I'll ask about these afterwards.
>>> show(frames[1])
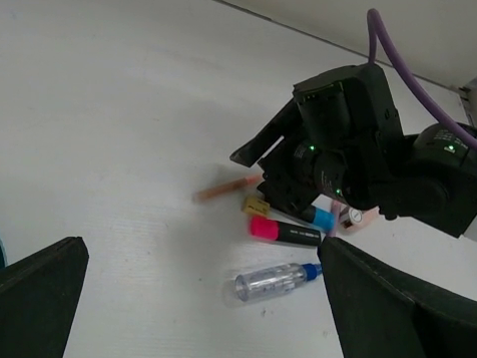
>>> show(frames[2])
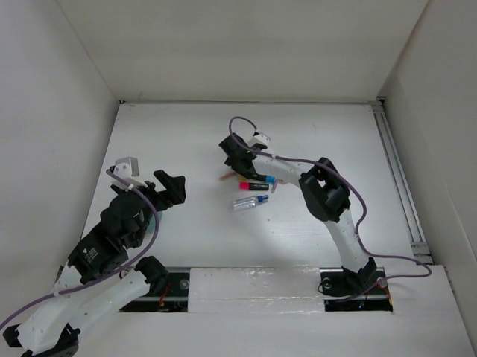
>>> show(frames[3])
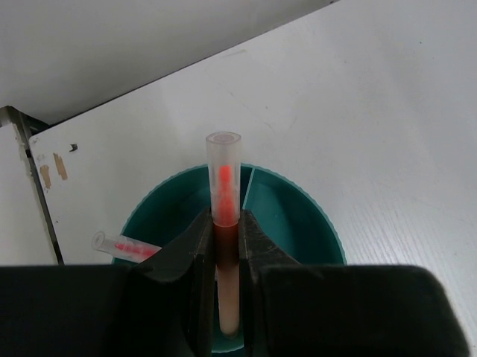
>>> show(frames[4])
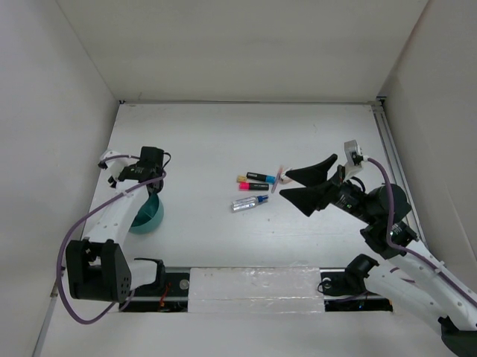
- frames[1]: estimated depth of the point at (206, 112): 55.9 cm
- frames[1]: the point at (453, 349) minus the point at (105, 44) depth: -46.6 cm
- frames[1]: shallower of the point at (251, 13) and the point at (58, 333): the point at (58, 333)
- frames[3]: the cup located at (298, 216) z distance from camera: 19.5 cm
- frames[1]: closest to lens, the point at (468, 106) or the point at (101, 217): the point at (101, 217)
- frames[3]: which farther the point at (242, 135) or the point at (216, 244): the point at (242, 135)
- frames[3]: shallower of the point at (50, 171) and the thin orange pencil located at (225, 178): the thin orange pencil located at (225, 178)
